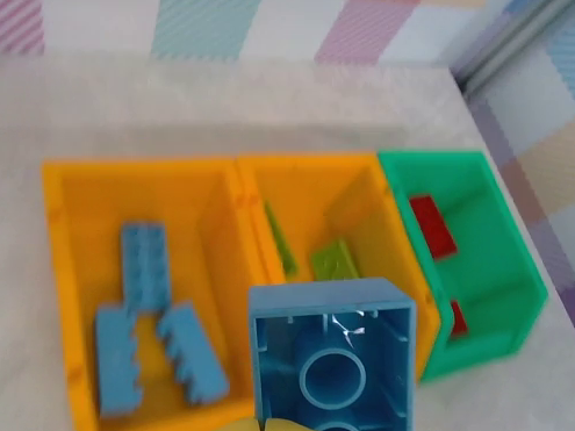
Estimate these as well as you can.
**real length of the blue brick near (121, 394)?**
The span of the blue brick near (121, 394) along its longest direction is 0.066 m.

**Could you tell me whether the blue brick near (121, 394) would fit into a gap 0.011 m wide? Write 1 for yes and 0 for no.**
0

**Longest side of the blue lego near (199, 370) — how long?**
At its longest, the blue lego near (199, 370) measures roughly 0.067 m.

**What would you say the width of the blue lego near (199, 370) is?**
For the blue lego near (199, 370), the width is 0.027 m.

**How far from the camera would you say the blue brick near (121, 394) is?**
The camera is separated from the blue brick near (121, 394) by 0.271 m.

